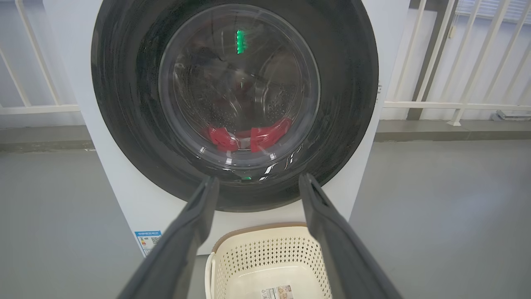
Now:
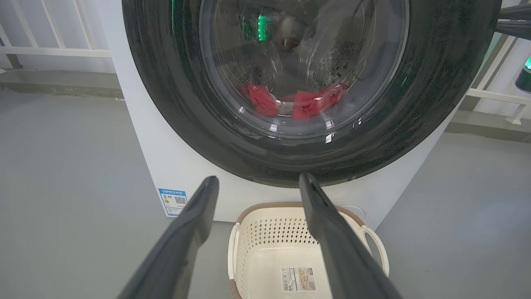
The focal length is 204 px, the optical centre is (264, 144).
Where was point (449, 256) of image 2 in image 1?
[413, 251]
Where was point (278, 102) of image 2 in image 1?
[234, 139]
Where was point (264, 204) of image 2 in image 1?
[236, 230]
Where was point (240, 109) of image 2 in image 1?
[201, 149]
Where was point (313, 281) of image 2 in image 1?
[292, 297]
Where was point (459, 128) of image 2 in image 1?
[409, 137]
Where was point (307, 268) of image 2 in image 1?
[285, 286]
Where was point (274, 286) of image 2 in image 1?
out of view
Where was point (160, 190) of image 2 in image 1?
[136, 233]
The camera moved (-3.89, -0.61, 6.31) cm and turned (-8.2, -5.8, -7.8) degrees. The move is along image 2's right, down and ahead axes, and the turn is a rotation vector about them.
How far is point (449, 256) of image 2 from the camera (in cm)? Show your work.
Match in image 1: (413, 251)
Lens distortion: too large to triangulate
Depth ≈ 51.6 cm
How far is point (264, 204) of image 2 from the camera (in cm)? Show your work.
Match in image 1: (236, 230)
Lens distortion: small
Without the rotation = (236, 230) rotated by (8.2, 5.8, 7.8) degrees = (249, 194)
Shift in x = 249 - 264 = -15 px
Pixels from centre = 249 - 264 = -15 px
Depth = (focal length * move right - pixels from centre * move ahead) / shift = (204 * (-3.89) - (-15) * 6.31) / (-15) = (-793.56 - (-94.65)) / (-15) = -698.91 / (-15) = 46.6 cm
